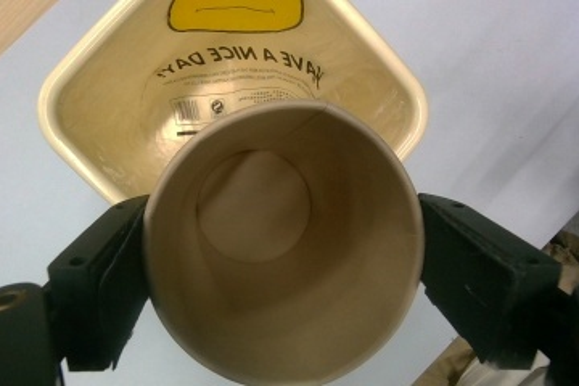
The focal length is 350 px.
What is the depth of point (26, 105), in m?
0.30
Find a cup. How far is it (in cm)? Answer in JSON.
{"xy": [283, 242], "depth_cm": 15.6}
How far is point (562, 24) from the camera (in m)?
0.35
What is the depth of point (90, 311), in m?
0.06
